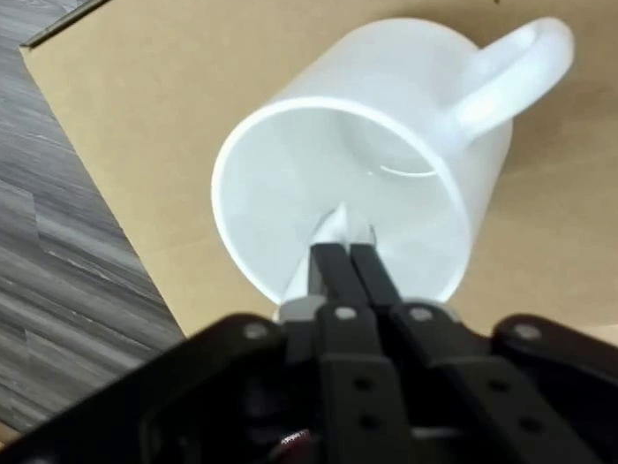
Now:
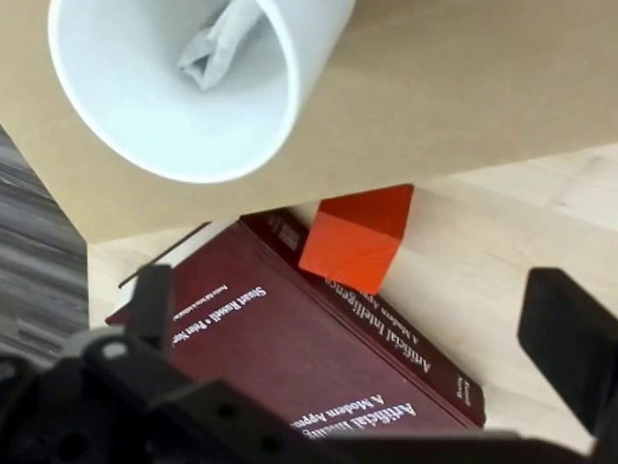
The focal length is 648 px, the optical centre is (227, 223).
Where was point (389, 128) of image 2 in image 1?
[536, 273]
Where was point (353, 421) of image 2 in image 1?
out of view
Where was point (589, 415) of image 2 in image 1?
on the gripper
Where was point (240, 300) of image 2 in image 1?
hidden
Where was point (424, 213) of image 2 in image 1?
hidden
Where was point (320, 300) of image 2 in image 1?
hidden
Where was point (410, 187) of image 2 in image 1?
hidden
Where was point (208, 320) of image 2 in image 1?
hidden
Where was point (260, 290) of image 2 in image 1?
hidden
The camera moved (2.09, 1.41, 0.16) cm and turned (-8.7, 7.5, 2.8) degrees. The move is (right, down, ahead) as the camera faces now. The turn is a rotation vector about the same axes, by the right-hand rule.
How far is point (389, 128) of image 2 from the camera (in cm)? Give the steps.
In image 1: (536, 273)
Lens distortion: small
Corrected for the turn = (536, 273) rotated by (8.7, -7.5, -2.8) degrees = (437, 162)
Shift in x = 437 − 389 = 48 px
Pixels from centre = 437 − 227 = 210 px
Depth = (focal length × move right − pixels from centre × move ahead) / shift = (648 × 2.09 − 210 × 0.16) / 48 = (1354.32 − 33.6) / 48 = 1320.72 / 48 = 27.5 cm
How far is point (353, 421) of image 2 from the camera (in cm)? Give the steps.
In image 1: out of view, so can't triangulate
Depth ≈ 51.0 cm
